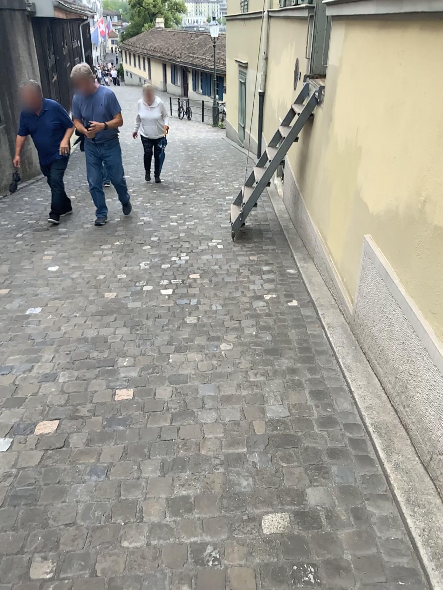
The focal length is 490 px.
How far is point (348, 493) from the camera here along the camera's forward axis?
181cm

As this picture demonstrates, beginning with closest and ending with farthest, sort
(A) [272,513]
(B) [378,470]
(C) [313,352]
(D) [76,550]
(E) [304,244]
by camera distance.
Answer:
(D) [76,550] < (A) [272,513] < (B) [378,470] < (C) [313,352] < (E) [304,244]

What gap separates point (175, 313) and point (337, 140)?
5.50 ft

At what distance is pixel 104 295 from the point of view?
371 centimetres

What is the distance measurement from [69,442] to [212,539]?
81 centimetres

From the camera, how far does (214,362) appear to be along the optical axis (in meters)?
2.73

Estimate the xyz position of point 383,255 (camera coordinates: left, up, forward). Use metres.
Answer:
(-0.77, 0.16, 2.32)

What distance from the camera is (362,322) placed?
264cm

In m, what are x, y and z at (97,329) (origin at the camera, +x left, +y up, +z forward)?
(0.79, -0.26, 3.15)

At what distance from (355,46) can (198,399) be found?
235cm

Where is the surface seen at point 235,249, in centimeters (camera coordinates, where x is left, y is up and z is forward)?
(-14, 38, 467)

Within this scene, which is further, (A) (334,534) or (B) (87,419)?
(B) (87,419)

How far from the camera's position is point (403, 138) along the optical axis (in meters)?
2.14

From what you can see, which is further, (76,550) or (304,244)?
(304,244)

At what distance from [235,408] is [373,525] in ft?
2.74

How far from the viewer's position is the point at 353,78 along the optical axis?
311 centimetres

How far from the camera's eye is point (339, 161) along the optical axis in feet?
11.1

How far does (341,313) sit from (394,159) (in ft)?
3.72

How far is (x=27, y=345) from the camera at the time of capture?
297cm

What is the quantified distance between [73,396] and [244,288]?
1.70 metres

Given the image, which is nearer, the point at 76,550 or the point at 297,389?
the point at 76,550

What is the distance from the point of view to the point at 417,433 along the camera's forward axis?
1.90 meters

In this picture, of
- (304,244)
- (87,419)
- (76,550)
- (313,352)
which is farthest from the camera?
(304,244)
